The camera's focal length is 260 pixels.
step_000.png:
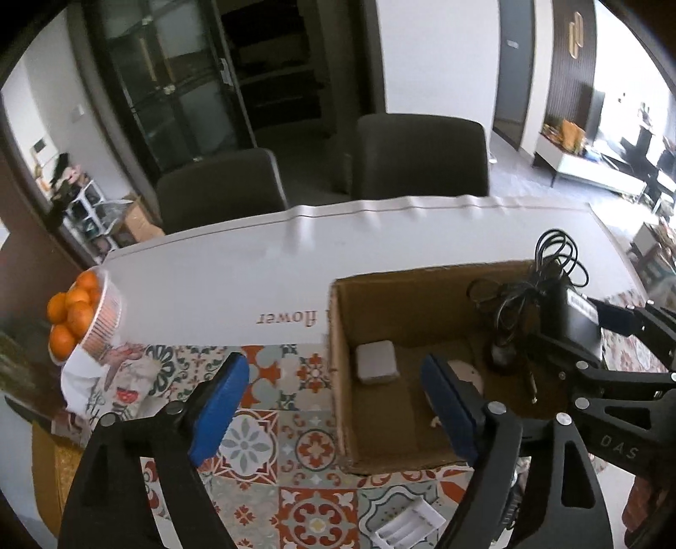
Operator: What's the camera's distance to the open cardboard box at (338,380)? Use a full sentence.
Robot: The range from the camera to the open cardboard box at (338,380) is 16.8 centimeters.
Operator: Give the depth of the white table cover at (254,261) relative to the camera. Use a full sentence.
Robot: The image puts the white table cover at (254,261) at a depth of 45.3 centimeters.
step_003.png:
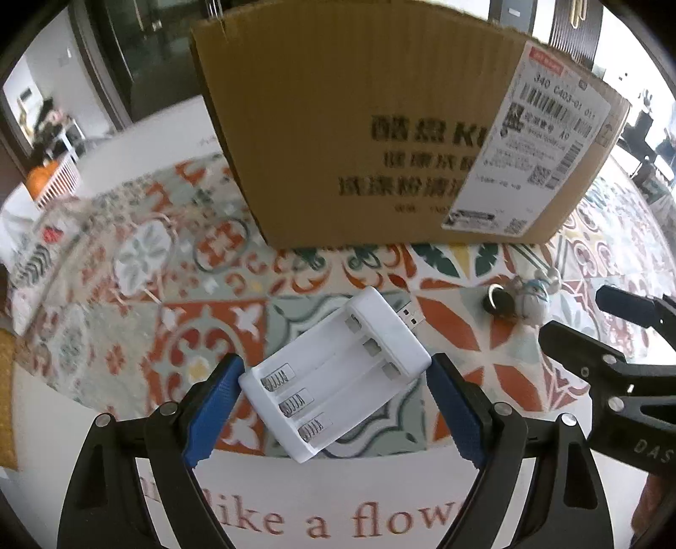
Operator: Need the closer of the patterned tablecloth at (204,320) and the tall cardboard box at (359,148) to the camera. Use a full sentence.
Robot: In this photo, of the patterned tablecloth at (204,320) and the tall cardboard box at (359,148), the one closer to the camera is the tall cardboard box.
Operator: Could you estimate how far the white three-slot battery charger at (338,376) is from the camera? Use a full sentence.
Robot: The depth of the white three-slot battery charger at (338,376) is 10.9 centimeters.
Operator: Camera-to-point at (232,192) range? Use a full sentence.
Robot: From the lens, the point at (232,192) is about 22.1 centimeters away.
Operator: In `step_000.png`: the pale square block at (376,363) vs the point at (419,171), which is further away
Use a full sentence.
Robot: As for the pale square block at (376,363) and the point at (419,171), the farther away is the point at (419,171).
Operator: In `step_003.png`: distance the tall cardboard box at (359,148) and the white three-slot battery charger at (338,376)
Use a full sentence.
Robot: The tall cardboard box at (359,148) and the white three-slot battery charger at (338,376) sit about 10.2 centimeters from each other.
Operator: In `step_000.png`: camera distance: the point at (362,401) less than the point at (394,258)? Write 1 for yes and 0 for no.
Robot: 1
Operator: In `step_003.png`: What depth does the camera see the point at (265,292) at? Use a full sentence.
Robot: The point at (265,292) appears at a camera distance of 17.1 centimeters.
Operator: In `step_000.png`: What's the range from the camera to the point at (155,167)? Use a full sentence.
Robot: Seen from the camera, the point at (155,167) lies at a depth of 124.7 centimeters.
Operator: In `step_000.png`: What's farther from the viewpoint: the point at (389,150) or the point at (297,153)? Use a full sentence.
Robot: Of the point at (389,150) and the point at (297,153), the one farther from the camera is the point at (297,153).
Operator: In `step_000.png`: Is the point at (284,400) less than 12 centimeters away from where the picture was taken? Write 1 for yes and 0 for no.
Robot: 0
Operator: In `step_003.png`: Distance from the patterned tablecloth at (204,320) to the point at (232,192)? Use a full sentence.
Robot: The vector from the point at (232,192) to the patterned tablecloth at (204,320) has a length of 12.7 centimeters.
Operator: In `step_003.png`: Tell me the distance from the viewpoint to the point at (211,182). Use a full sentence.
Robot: The distance from the camera to the point at (211,182) is 23.3 centimeters.
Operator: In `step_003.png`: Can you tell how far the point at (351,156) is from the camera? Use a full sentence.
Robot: The distance from the camera to the point at (351,156) is 11.0 centimeters.
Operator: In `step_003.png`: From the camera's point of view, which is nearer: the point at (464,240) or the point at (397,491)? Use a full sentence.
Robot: The nearer to the camera, of the point at (464,240) and the point at (397,491), is the point at (397,491).
